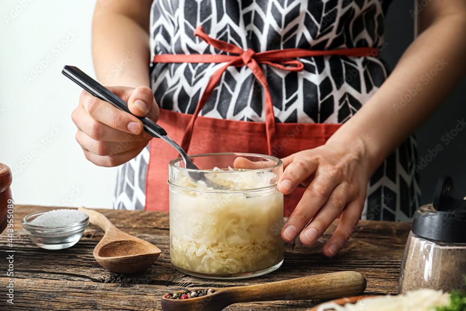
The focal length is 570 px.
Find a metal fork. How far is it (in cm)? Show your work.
Location: (145, 120)
Endpoints: (65, 65), (226, 188)
Size in the image = √((226 - 65)² + (188 - 65)²) = 203 px
True size ≈ 19.0 cm
Distance = focal length · true size / size in the image = 570 · 19.0 / 203 = 53.3 cm
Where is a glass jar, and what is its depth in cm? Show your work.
Location: (226, 215)
Endpoints: (223, 278), (229, 153)
Size in the image = √((229 - 223)² + (278 - 153)²) = 125 px
True size ≈ 10.5 cm
Distance = focal length · true size / size in the image = 570 · 10.5 / 125 = 47.9 cm
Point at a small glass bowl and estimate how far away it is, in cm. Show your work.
Location: (54, 233)
Endpoints: (24, 230), (82, 235)
Size in the image = √((82 - 24)² + (235 - 230)²) = 58 px
True size ≈ 5.5 cm
Distance = focal length · true size / size in the image = 570 · 5.5 / 58 = 54.1 cm
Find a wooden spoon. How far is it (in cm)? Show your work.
Location: (120, 247)
Endpoints: (78, 209), (147, 268)
Size in the image = √((147 - 78)² + (268 - 209)²) = 91 px
True size ≈ 8.2 cm
Distance = focal length · true size / size in the image = 570 · 8.2 / 91 = 51.4 cm
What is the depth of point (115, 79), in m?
0.662
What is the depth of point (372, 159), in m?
0.595
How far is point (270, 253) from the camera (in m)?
0.490
